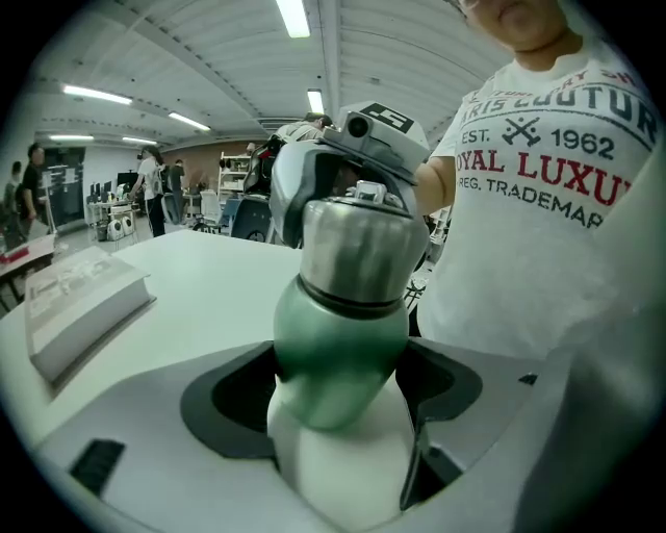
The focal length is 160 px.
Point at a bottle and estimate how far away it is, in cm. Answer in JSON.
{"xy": [340, 326], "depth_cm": 7.2}
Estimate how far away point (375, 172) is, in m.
0.115
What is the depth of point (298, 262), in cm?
34.3
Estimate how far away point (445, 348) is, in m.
0.077
